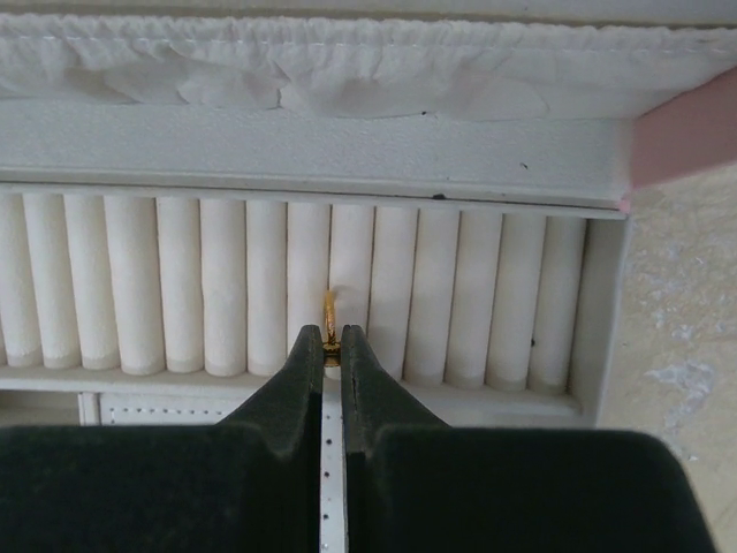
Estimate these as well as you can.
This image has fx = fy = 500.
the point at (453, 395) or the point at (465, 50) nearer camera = point at (465, 50)
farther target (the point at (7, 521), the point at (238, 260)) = point at (238, 260)
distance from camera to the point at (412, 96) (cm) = 11.2
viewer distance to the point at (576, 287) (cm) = 15.9
